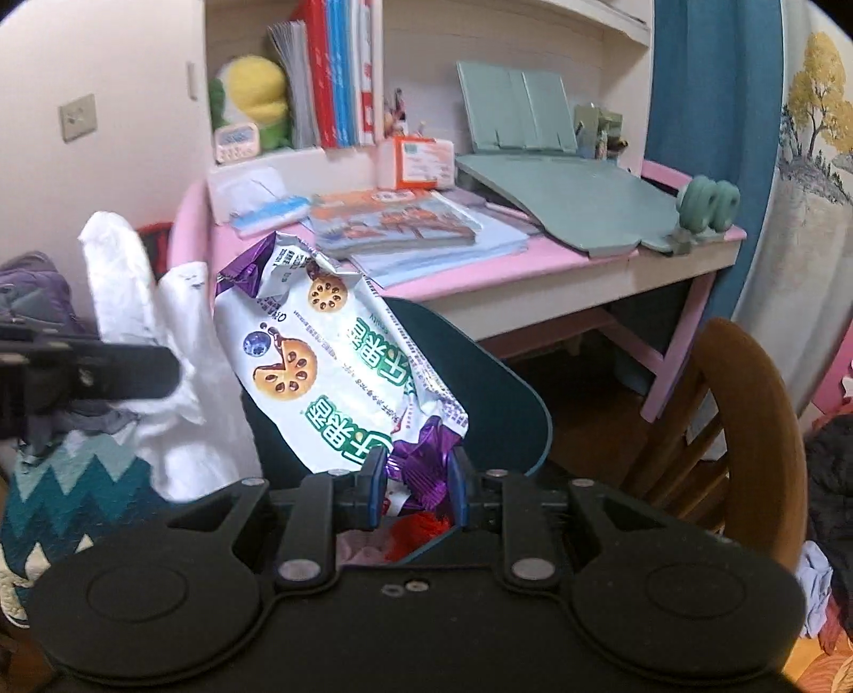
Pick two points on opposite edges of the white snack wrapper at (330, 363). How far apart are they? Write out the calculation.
True span ≈ 7.6 cm
Edges: (264, 412), (394, 317)
Apparent span = sqrt((394 - 264)^2 + (412 - 317)^2) = 161 px
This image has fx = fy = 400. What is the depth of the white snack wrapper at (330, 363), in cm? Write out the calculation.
Depth = focal length * true span / apparent span = 400 * 7.6 / 161 = 18.9 cm
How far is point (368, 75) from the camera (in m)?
0.506
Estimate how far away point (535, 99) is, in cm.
73.0
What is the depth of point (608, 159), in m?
0.935
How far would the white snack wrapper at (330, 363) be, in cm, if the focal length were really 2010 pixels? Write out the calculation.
Depth = focal length * true span / apparent span = 2010 * 7.6 / 161 = 94.9 cm
